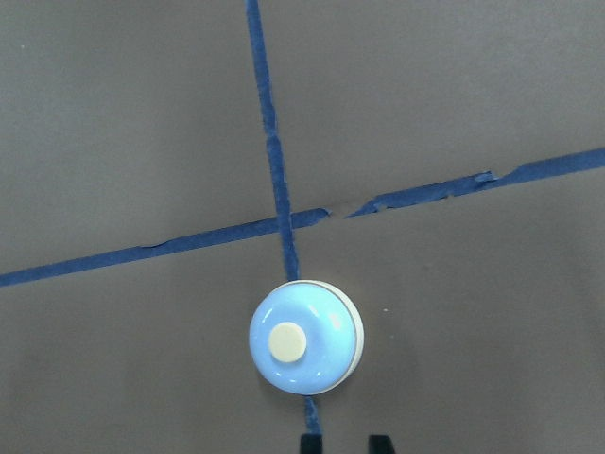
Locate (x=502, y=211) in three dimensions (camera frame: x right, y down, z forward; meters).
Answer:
(0.110, -0.008, 0.241)

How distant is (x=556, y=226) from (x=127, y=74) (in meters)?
0.312

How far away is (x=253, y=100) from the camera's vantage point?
0.298 metres

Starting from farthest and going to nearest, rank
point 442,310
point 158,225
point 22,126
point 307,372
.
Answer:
point 22,126
point 158,225
point 442,310
point 307,372

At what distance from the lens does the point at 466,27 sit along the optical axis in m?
0.261

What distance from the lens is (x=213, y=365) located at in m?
0.281

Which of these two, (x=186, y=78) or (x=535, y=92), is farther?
(x=186, y=78)

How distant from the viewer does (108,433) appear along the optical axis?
0.979ft

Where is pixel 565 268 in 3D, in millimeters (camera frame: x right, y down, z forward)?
(137, 22, 228)

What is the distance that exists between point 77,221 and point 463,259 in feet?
0.905

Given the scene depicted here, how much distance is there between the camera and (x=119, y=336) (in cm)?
30.6

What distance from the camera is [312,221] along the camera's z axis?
273mm

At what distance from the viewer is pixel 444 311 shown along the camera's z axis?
0.797 feet

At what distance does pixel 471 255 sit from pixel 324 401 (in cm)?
11.9

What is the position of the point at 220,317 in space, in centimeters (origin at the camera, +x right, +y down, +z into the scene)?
(-5.4, 6.0, 28.4)

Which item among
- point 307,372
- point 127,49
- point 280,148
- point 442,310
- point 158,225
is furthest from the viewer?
point 127,49

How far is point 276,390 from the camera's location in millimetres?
266

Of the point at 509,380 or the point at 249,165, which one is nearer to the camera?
the point at 509,380

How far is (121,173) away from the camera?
12.79 inches

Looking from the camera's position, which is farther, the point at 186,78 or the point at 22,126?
the point at 22,126

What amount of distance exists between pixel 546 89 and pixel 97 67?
320 millimetres

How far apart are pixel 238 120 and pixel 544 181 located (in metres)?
0.192

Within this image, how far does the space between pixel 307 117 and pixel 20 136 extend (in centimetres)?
25.1
